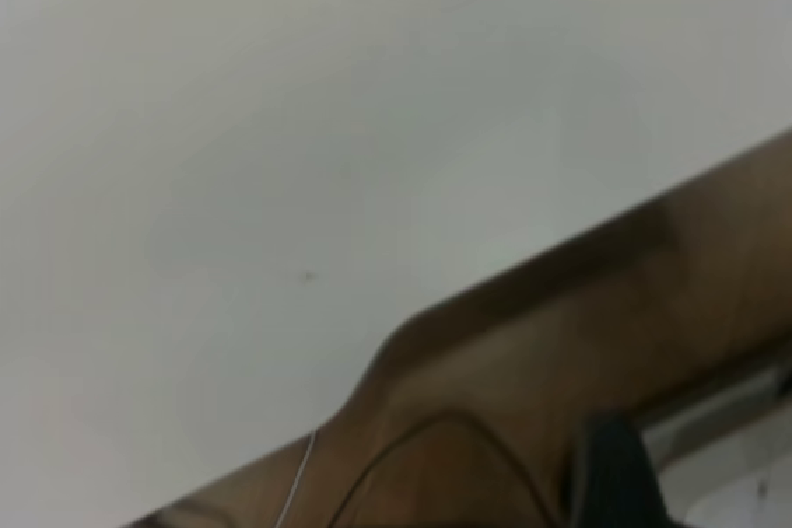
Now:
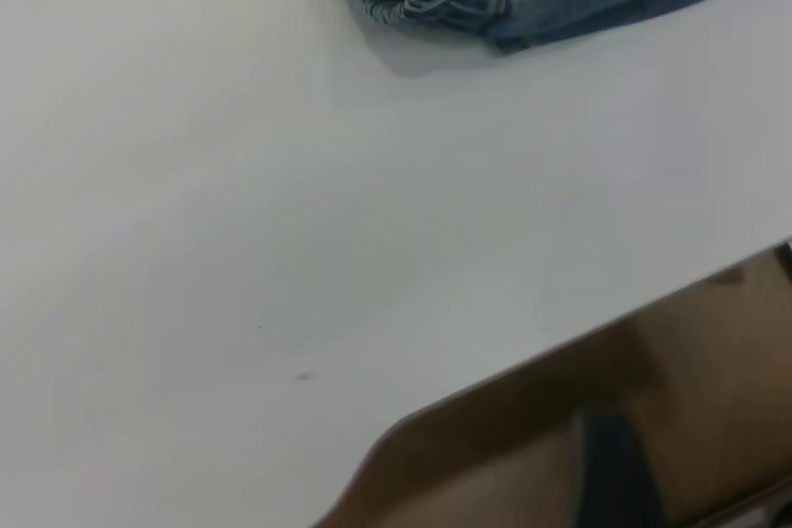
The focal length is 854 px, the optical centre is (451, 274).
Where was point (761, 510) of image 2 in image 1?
[772, 372]
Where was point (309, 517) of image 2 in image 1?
[318, 416]
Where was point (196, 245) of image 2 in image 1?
[184, 141]
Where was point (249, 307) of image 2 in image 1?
[244, 206]
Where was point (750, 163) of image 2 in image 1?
[775, 31]
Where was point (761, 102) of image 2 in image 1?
out of view
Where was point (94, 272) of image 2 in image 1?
[81, 173]
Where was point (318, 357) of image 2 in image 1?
[318, 257]
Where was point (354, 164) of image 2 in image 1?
[346, 47]
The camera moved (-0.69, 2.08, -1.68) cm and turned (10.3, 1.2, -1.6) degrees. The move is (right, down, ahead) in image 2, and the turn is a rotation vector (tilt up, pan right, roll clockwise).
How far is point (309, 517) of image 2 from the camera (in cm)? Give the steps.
In image 1: (318, 416)
Lens distortion: small
With the camera's turn undone = (318, 416) rotated by (-10.3, -1.2, 1.6) degrees = (286, 577)
Disparity in y = 577 − 517 = 60 px
Pixels from centre = 577 − 274 = 303 px
Depth = (focal length × move down − pixels from centre × move ahead) ÷ disparity = (854 × 2.08 − 303 × (-1.68)) ÷ 60 = (1776.32 − (-509.04)) ÷ 60 = 2285.36 ÷ 60 = 38.1 cm
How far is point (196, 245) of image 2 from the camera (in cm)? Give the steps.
In image 1: (184, 141)
Lens distortion: small
With the camera's turn undone = (184, 141) rotated by (-10.3, -1.2, 1.6) degrees = (169, 288)
Disparity in y = 288 − 245 = 43 px
Pixels from centre = 288 − 274 = 14 px
Depth = (focal length × move down − pixels from centre × move ahead) ÷ disparity = (854 × 2.08 − 14 × (-1.68)) ÷ 43 = (1776.32 − (-23.52)) ÷ 43 = 1799.84 ÷ 43 = 41.9 cm
